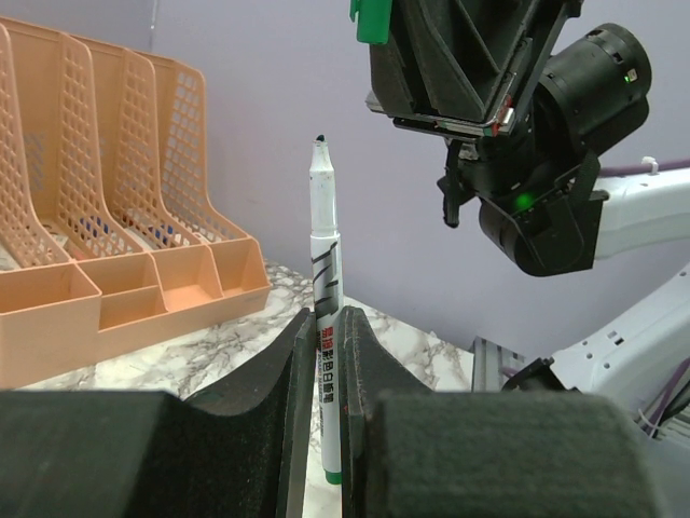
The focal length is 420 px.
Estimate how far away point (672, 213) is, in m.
0.315
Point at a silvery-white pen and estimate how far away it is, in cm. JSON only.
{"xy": [327, 263], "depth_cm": 14.2}
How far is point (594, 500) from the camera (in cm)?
2.9
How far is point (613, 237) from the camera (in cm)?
31.0
